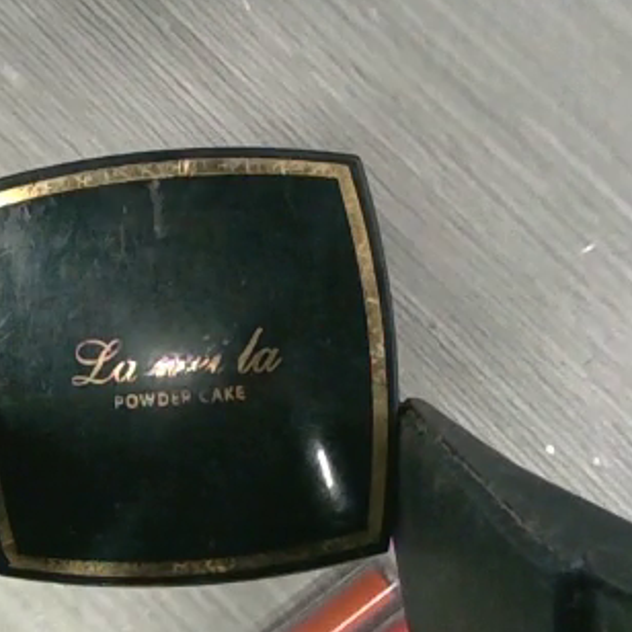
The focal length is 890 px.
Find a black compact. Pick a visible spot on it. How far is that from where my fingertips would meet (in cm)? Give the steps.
Where the fingertips would meet: pixel (180, 414), depth ~ 14.9 cm
Black compact: pixel (181, 358), depth ~ 13.4 cm
Forward = object depth - fingertip depth = 13.4 - 14.9 = -1.5 cm
Right of the fingertips ~ 0.1 cm
Down from the fingertips ~ -1.0 cm
Straight-line distance = sqrt(forward**2 + right**2 + down**2) = sqrt((-1.5)**2 + 0.1**2 + (-1.0)**2) = 1.8 cm
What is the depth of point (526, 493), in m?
0.098
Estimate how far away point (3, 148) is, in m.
0.232
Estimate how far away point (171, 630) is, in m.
0.228
